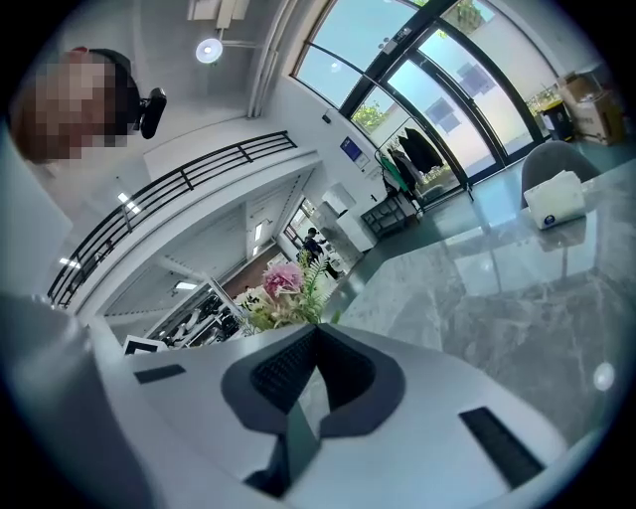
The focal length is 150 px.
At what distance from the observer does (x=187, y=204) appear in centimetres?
187.7

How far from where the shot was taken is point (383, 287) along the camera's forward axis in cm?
53.3

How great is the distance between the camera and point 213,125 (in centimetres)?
276.6

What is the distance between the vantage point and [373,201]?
320.2 cm

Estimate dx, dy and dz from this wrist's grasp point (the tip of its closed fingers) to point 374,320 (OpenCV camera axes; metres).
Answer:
(0.180, 0.161, 0.311)

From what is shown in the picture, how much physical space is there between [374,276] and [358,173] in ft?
10.094

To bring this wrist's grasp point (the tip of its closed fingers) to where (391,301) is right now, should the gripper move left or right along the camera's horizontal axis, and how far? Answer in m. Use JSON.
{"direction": "right", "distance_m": 0.242}

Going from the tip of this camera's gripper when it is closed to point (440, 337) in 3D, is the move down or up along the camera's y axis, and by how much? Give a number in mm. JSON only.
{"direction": "down", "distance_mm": 121}

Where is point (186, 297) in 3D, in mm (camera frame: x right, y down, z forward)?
(-1979, 712, 1780)

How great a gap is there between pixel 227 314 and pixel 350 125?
4.238 meters

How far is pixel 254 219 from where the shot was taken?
14.398ft

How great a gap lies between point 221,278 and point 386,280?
644.0cm

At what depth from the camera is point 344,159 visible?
3043mm

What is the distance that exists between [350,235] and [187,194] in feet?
11.438

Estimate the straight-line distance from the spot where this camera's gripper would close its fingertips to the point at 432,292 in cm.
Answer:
39.3

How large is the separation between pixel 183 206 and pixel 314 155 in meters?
3.071

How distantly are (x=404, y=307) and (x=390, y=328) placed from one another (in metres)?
0.074

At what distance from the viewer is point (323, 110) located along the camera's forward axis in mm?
2568

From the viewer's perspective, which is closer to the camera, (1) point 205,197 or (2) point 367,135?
(1) point 205,197

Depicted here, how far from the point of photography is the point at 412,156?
2028mm

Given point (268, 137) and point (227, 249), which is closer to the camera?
point (268, 137)

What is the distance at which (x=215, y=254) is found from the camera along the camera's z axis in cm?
407.8

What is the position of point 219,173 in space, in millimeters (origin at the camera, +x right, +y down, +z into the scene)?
(-1967, -1543, 2489)

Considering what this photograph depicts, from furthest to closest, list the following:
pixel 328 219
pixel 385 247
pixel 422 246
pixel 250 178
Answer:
pixel 328 219 > pixel 385 247 > pixel 250 178 > pixel 422 246

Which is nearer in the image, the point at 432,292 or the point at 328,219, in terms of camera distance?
the point at 432,292

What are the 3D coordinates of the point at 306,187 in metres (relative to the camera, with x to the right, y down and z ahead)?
(-0.340, -1.954, 4.419)

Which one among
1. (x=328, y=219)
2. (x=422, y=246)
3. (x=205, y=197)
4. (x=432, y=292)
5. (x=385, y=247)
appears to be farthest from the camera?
(x=328, y=219)
